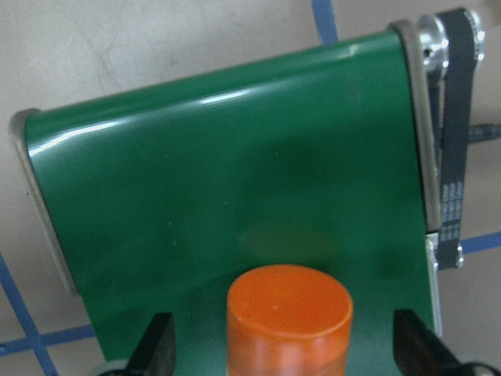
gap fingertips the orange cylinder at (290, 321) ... 0.03m.
